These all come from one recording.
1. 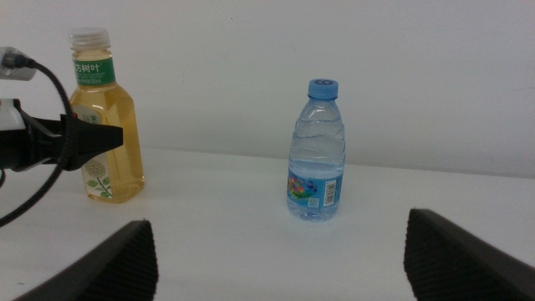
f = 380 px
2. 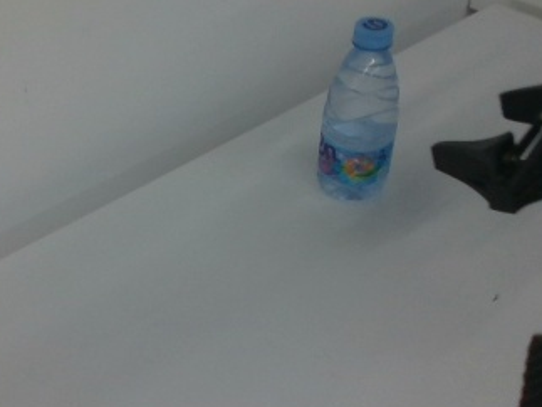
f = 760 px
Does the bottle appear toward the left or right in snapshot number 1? left
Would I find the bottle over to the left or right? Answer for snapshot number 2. right
